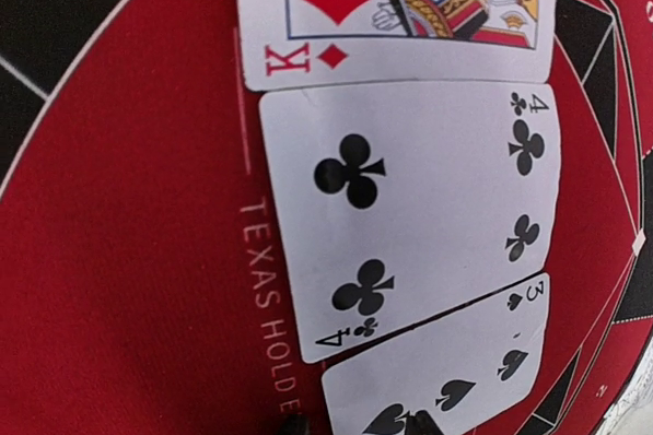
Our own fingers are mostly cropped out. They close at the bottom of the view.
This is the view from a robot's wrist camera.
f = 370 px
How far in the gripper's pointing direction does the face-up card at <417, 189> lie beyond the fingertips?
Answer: 0.019 m
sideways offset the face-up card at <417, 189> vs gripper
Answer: right by 0.014 m
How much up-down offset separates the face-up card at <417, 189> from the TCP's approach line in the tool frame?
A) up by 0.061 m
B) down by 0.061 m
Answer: A) up by 0.061 m
